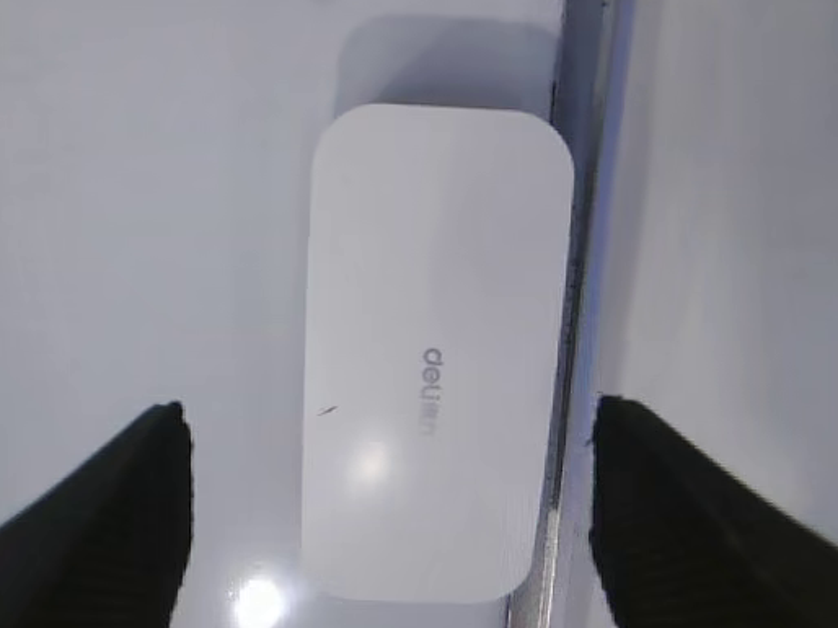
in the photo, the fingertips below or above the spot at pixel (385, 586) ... above
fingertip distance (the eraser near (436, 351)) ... 71 millimeters
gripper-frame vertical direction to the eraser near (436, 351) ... down
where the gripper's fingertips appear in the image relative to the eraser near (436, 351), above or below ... below
